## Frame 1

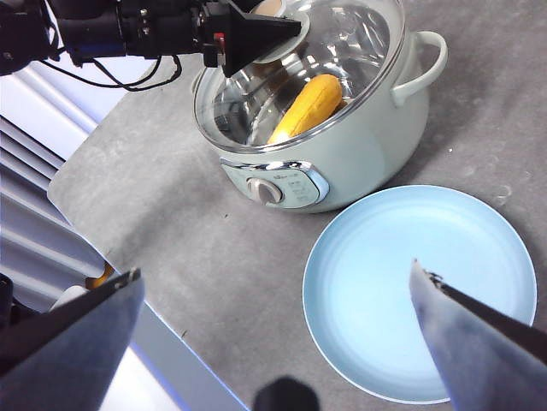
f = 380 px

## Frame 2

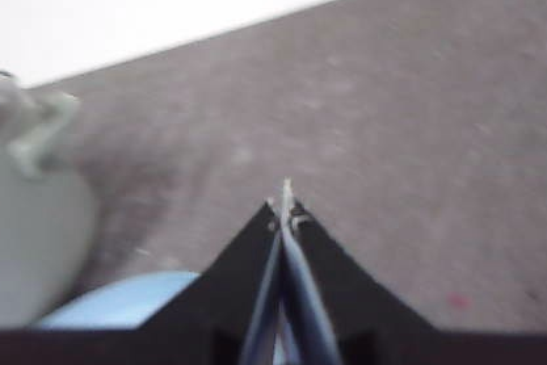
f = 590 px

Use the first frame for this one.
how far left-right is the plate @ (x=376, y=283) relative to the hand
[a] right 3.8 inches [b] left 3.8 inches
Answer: a
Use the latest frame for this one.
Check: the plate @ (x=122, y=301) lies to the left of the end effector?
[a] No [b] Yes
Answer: b
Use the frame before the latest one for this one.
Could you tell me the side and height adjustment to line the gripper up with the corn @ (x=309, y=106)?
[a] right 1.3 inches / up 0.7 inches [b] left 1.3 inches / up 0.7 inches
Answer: a
